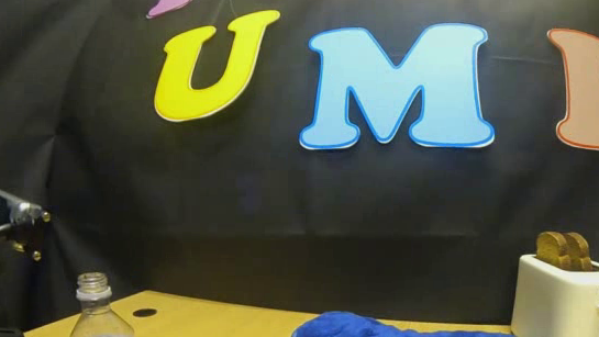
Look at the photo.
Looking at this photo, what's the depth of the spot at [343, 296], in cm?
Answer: It's 60.4 cm away.
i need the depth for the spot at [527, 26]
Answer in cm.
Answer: The camera is 56.0 cm from the spot at [527, 26].
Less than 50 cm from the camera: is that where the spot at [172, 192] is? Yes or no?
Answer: no
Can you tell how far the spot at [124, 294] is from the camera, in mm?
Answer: Maybe 796 mm.
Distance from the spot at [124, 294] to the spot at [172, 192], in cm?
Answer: I'd say 34.2 cm.
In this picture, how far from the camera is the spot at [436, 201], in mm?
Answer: Close to 564 mm.
